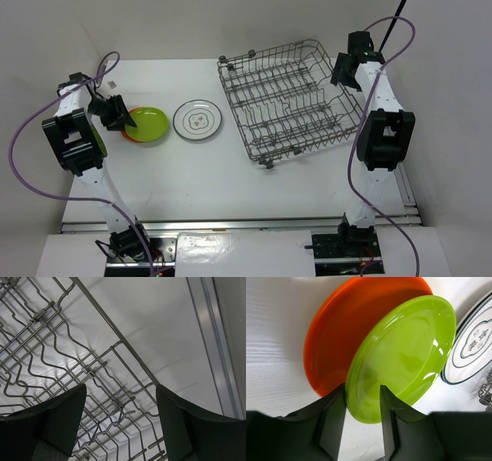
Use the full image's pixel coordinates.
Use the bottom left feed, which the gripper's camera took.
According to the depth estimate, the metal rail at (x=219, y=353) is 29 centimeters from the camera.
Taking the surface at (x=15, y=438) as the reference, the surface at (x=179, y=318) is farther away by 21 centimeters.
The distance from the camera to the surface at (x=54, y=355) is 27 centimeters.
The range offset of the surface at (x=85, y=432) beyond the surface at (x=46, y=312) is 5 centimeters.
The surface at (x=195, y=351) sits 28 centimeters from the camera.
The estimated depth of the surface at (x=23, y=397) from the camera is 29 centimeters.
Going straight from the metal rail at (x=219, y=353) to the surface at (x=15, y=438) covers 33 centimeters.
